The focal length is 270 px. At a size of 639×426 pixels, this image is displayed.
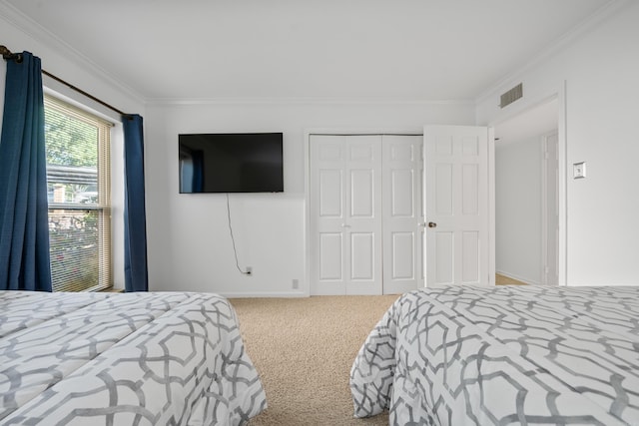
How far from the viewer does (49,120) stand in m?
2.25

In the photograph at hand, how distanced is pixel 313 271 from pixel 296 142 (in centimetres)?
160

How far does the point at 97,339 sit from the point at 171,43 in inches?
90.4

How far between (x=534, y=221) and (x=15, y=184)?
562 cm

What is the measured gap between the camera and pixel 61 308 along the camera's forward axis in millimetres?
1038

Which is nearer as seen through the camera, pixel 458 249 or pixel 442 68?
pixel 442 68

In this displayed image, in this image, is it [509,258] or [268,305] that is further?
[509,258]

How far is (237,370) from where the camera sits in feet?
3.81

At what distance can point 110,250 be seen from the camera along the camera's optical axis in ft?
9.66

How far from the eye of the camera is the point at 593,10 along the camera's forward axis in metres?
1.90

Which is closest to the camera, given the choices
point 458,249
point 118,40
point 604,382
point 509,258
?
point 604,382

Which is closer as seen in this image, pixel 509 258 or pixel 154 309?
pixel 154 309

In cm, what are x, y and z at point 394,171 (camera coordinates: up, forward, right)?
(52, 338, 93)

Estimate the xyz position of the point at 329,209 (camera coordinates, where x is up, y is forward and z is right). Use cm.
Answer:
(5, 336, 13)

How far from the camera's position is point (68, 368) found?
63 cm

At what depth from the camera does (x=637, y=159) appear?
1752 mm

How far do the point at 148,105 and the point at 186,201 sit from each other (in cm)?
123

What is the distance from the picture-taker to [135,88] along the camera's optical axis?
300 cm

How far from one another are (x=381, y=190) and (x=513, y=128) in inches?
77.5

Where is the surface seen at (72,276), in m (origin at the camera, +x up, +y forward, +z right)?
(-0.59, 2.51, -2.27)

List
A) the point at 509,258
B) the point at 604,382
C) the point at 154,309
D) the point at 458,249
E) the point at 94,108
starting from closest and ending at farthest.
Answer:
the point at 604,382
the point at 154,309
the point at 94,108
the point at 458,249
the point at 509,258

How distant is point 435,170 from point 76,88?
352 centimetres

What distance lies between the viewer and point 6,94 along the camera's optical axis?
71.1 inches
